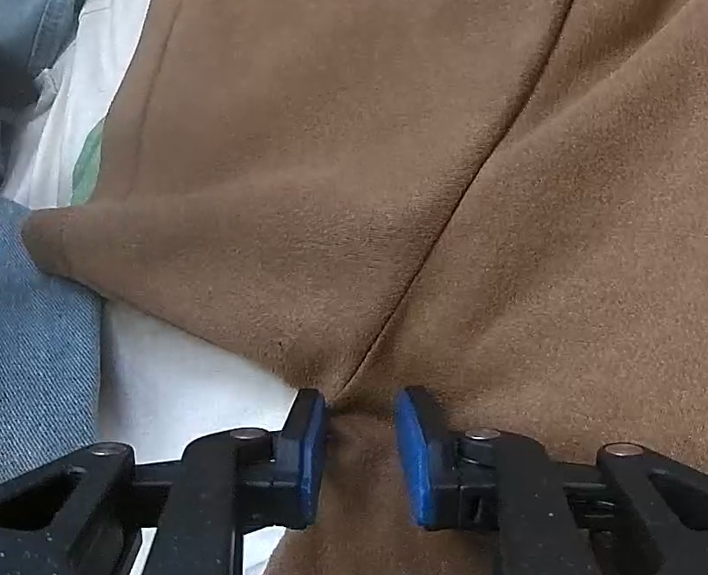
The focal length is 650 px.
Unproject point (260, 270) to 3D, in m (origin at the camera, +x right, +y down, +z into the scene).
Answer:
(-0.027, -0.005, 0.184)

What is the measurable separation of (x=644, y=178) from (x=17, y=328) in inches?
7.59

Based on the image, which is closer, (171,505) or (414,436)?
(171,505)

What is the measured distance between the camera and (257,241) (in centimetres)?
18.6

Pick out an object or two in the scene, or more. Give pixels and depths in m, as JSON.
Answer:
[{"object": "brown shirt", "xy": [686, 116], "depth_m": 0.149}]

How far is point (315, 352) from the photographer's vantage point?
0.17m

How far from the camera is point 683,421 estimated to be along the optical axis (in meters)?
0.13

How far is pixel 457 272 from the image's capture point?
0.17m

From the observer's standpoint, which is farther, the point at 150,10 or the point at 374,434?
the point at 150,10

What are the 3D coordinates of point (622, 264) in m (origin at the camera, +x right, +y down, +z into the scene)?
(0.065, -0.005, 0.148)

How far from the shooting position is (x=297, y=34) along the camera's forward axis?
0.22 meters

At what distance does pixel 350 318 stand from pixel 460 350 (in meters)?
0.03

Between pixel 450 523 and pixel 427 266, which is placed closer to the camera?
pixel 450 523

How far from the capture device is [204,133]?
0.22 metres

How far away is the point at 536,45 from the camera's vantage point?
0.17 m

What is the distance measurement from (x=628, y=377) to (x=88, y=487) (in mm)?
115

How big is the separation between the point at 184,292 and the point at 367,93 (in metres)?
0.08

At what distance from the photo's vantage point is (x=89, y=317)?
0.20 m
